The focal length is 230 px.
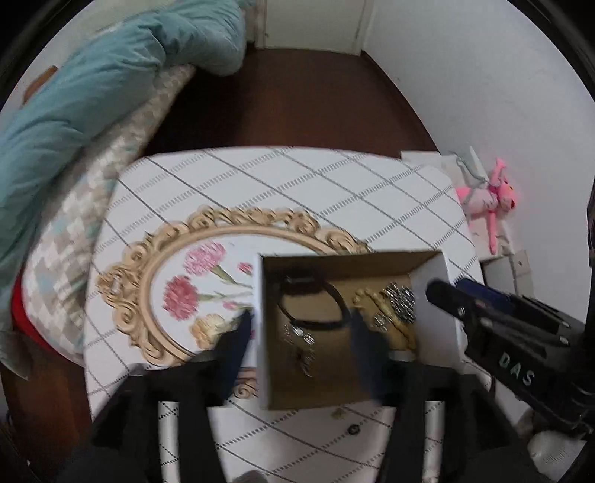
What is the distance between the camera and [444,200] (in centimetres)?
30.6

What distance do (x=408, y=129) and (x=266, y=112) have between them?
0.789 metres

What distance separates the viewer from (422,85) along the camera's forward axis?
86.6 cm

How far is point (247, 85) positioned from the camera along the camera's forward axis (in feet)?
3.482

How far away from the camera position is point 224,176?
27.8cm

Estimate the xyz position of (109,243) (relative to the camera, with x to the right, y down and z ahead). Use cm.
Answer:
(-25.8, -1.3, 22.9)

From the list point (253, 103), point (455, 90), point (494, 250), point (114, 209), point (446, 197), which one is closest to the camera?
point (114, 209)

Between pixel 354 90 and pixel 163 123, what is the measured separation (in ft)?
3.751

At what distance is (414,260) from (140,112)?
560mm

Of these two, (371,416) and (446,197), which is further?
(446,197)

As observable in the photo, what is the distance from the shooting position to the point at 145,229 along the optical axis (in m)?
0.242

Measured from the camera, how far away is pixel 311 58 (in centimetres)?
129.4

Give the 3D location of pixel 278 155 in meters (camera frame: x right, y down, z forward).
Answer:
(-0.030, -0.136, 0.299)

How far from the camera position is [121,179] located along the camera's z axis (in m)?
0.265

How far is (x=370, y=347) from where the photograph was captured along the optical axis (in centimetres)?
8.8

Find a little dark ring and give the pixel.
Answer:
(352, 430)

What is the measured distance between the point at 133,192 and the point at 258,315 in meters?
0.271

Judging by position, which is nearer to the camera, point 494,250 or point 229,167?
point 229,167
